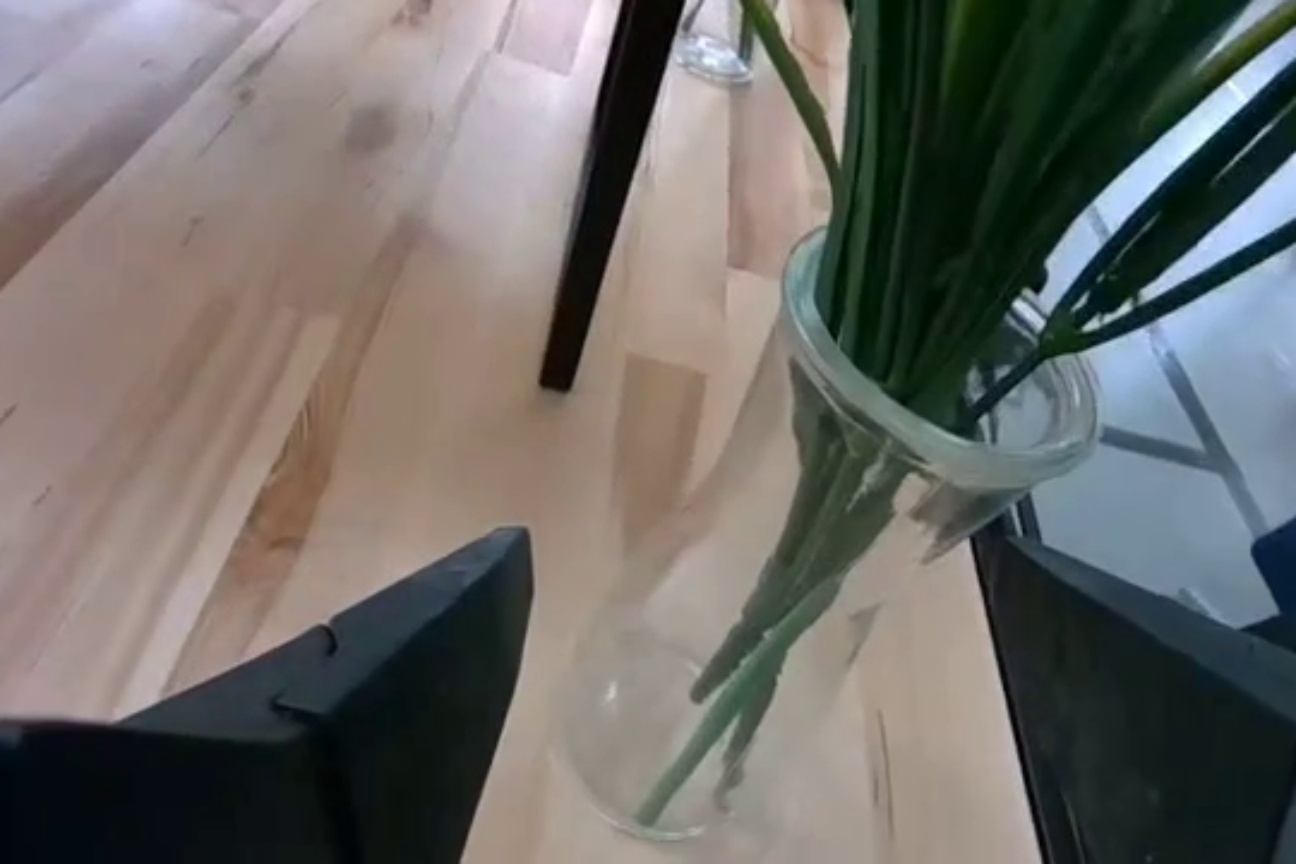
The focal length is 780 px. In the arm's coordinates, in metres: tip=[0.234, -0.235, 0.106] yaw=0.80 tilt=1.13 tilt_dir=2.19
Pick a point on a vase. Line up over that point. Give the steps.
Vase: pixel (846, 493)
Going straight down, the gripper lands at: (583, 810)
Error right in the image ≈ 0.008 m
Error up in the image ≈ 0.009 m
Image right, in the arm's axes = (cos(yaw), sin(yaw)) = (cos(0.80), sin(0.80)) = (0.697, 0.717)
Image up, in the arm's axes = (-sin(yaw), cos(yaw)) = (-0.717, 0.697)
Move = error right × image right + error up × image up = 0.008 × (0.697, 0.717) + 0.009 × (-0.717, 0.697) = (-0.001, 0.012) m
Target = tip + move = (0.234, -0.235) + (-0.001, 0.012) = (0.233, -0.223) m
Length of the move = √((-0.001)² + 0.012²) = 0.012 m
Lined up to begin with (within 0.02 m)? 0.012 < 0.02, so yes
